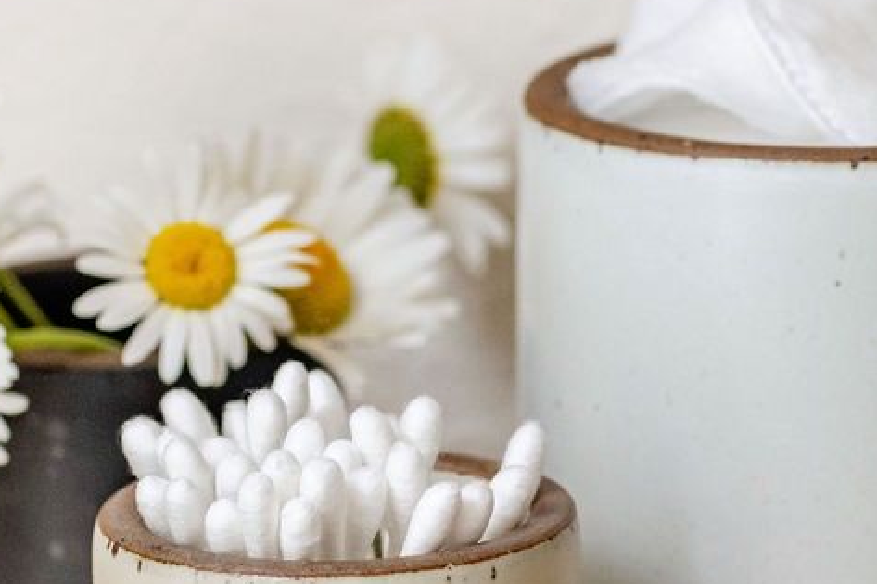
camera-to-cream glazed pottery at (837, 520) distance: 56.2 centimetres.
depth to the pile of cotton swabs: 52.7 centimetres.
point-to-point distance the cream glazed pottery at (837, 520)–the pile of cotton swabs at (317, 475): 7.5 centimetres.
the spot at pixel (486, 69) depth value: 67.9 centimetres.
